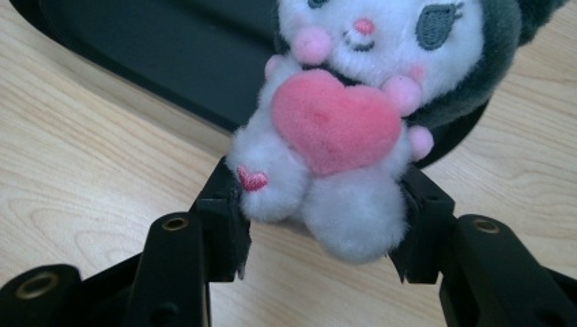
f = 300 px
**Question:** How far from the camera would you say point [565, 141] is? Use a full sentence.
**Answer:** Point [565, 141] is at a depth of 18.5 centimeters.

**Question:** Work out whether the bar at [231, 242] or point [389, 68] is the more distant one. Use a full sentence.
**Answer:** I don't see the bar anywhere in the frame.

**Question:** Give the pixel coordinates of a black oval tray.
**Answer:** [169, 61]

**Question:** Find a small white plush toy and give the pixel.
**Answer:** [327, 164]

